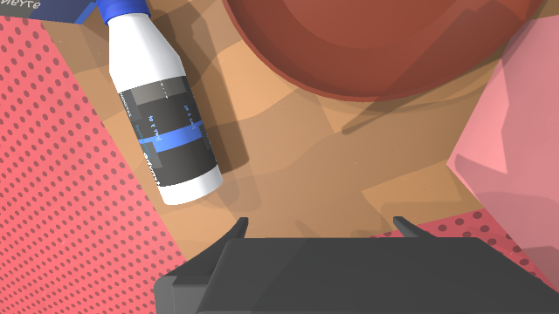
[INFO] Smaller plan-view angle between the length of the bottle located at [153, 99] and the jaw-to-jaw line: 76°
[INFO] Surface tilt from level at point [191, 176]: 40°
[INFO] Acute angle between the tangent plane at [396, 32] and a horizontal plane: 0°
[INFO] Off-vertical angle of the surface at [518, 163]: 0°
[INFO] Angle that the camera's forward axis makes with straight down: 23°
